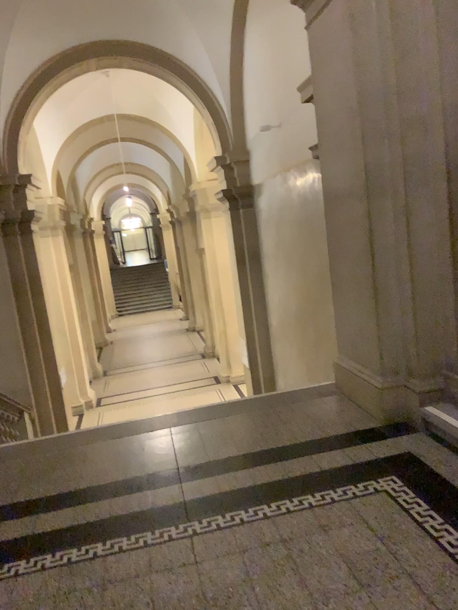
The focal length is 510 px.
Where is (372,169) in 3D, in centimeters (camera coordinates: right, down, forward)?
(91, -86, 326)

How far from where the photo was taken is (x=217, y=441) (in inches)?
137

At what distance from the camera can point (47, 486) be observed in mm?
3123

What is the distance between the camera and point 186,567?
2.22 m

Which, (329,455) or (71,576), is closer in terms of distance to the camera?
(71,576)

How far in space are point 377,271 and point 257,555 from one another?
6.31 feet

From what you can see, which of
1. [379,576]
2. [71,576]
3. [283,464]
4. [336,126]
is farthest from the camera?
[336,126]

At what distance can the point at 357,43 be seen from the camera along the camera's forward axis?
3.12 m

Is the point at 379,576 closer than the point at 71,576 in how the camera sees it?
Yes

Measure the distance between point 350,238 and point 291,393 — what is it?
1456mm

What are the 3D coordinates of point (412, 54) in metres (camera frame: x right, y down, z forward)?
(1.06, -1.44, 2.94)

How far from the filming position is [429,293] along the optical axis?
3.16m

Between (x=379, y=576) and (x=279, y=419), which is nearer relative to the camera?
(x=379, y=576)

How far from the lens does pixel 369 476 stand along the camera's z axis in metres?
2.78

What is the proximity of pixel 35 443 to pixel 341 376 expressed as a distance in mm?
2405

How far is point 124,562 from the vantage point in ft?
7.62

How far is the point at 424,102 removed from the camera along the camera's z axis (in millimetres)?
2963

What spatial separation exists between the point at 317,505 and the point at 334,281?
1814 mm

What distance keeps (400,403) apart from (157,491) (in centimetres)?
162

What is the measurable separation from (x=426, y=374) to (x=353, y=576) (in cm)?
156

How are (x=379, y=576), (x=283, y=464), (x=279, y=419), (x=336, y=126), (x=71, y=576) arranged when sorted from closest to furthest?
1. (x=379, y=576)
2. (x=71, y=576)
3. (x=283, y=464)
4. (x=336, y=126)
5. (x=279, y=419)

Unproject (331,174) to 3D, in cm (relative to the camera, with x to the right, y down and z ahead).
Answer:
(71, -91, 357)

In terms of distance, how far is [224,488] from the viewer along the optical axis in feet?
9.35
